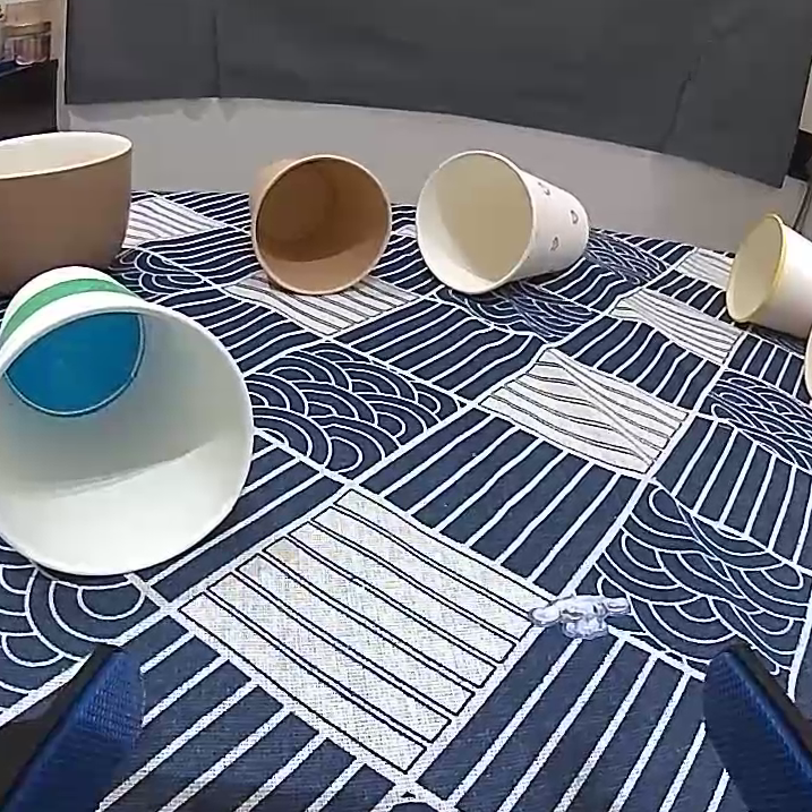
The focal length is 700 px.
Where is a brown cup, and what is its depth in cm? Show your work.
Position in the image: (319, 222)
Edge pixels: (251, 224), (391, 224)
Apparent span = 391 − 251 = 140 px
True span ≈ 7.0 cm
Distance = focal length × true span / apparent span = 700 × 7.0 / 140 = 35.0 cm
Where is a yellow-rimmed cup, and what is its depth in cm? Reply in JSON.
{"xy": [786, 274], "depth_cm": 36.6}
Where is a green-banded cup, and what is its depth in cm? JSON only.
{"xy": [111, 421], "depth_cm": 21.8}
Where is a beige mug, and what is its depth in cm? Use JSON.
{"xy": [41, 206], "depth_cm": 26.3}
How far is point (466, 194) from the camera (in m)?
0.35
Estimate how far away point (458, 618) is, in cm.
18.3
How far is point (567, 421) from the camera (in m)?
0.28
